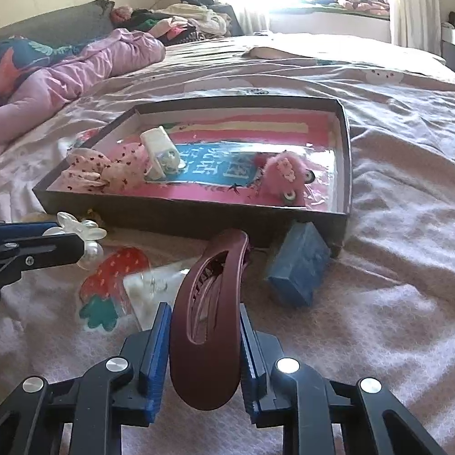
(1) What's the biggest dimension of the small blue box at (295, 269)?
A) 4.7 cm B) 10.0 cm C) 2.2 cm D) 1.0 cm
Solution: A
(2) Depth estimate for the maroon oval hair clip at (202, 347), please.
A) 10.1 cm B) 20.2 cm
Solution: A
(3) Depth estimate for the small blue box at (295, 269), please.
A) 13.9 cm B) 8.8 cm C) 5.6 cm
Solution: A
